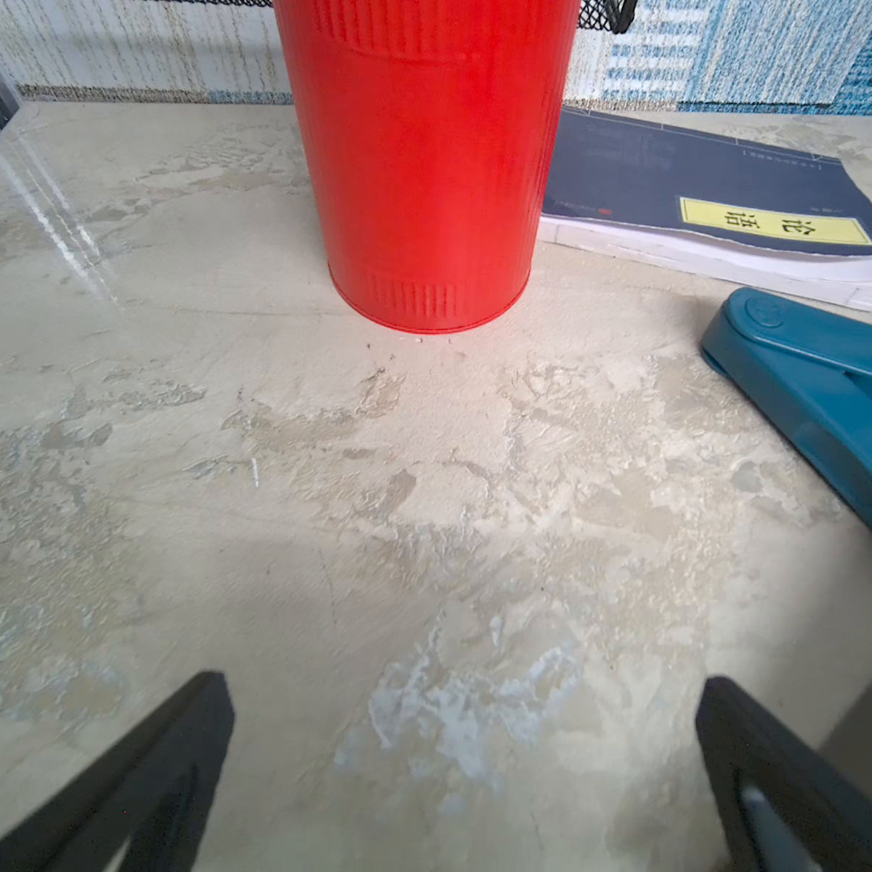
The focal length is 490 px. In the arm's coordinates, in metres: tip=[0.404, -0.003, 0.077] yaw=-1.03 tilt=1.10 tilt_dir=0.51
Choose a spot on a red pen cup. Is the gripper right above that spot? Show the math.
Red pen cup: pixel (431, 150)
Spot straight below the gripper: (461, 732)
Error right in the image ≈ -0.013 m
Error up in the image ≈ 0.147 m
Image right, in the arm's axes = (cos(yaw), sin(yaw)) = (cos(-1.03), sin(-1.03)) = (0.515, -0.857)
Image up, in the arm's axes = (-sin(yaw), cos(yaw)) = (0.857, 0.515)
Move = error right · image right + error up · image up = -0.013 · (0.515, -0.857) + 0.147 · (0.857, 0.515) = (0.119, 0.087) m
New position = tip + move = (0.404, -0.003) + (0.119, 0.087) = (0.523, 0.084) m
Distance to move = √(0.119² + 0.087²) = 0.147 m
Lined up (within 0.02 m)? 0.147 ≥ 0.02, so no
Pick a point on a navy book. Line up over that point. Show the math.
Navy book: pixel (702, 198)
Spot straight below the gripper: (461, 732)
Error right in the image ≈ 0.127 m
Error up in the image ≈ 0.228 m
Image right, in the arm's axes = (cos(yaw), sin(yaw)) = (cos(-1.03), sin(-1.03)) = (0.515, -0.857)
Image up, in the arm's axes = (-sin(yaw), cos(yaw)) = (0.857, 0.515)
Move = error right · image right + error up · image up = 0.127 · (0.515, -0.857) + 0.228 · (0.857, 0.515) = (0.261, 0.009) m
New position = tip + move = (0.404, -0.003) + (0.261, 0.009) = (0.665, 0.006) m
Distance to move = √(0.261² + 0.009²) = 0.261 m
Lined up before the move (within 0.02 m)? 0.261 ≥ 0.02, so no
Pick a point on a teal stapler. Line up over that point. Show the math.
Teal stapler: pixel (869, 424)
Spot straight below the gripper: (461, 732)
Error right in the image ≈ 0.155 m
Error up in the image ≈ 0.093 m
Image right, in the arm's axes = (cos(yaw), sin(yaw)) = (cos(-1.03), sin(-1.03)) = (0.515, -0.857)
Image up, in the arm's axes = (-sin(yaw), cos(yaw)) = (0.857, 0.515)
Move = error right · image right + error up · image up = 0.155 · (0.515, -0.857) + 0.093 · (0.857, 0.515) = (0.160, -0.085) m
New position = tip + move = (0.404, -0.003) + (0.160, -0.085) = (0.564, -0.088) m
Distance to move = √(0.160² + (-0.085)²) = 0.181 m
Lined up before the move (within 0.02 m)? 0.181 ≥ 0.02, so no
